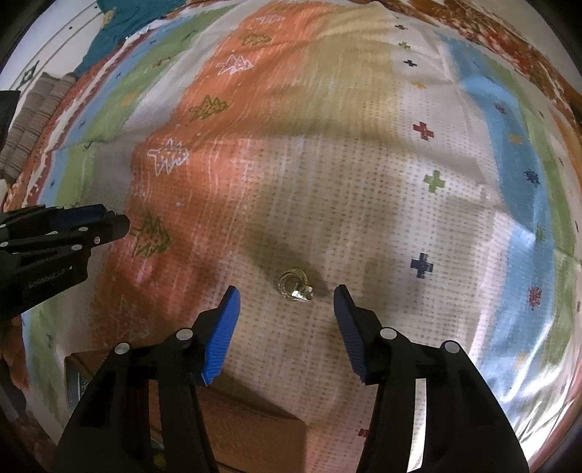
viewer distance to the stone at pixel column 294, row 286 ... 12.9 centimetres
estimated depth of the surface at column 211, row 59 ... 18.8 centimetres
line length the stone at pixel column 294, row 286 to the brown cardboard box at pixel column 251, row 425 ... 9.4 centimetres
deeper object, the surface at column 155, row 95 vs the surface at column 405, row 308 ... the surface at column 155, row 95
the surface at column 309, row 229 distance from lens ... 13.5 centimetres
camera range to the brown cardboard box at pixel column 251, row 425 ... 9.8 centimetres
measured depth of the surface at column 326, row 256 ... 13.0 centimetres
